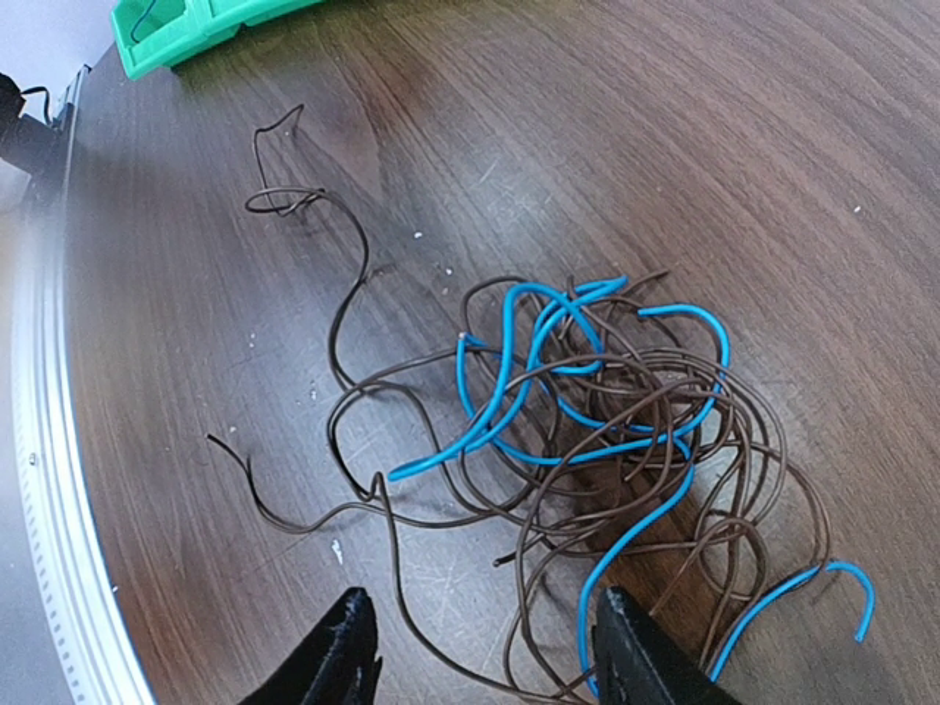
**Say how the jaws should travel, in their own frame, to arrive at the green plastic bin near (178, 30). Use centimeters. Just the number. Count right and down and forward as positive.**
[-22, -20, +28]

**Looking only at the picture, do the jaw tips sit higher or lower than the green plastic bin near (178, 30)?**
lower

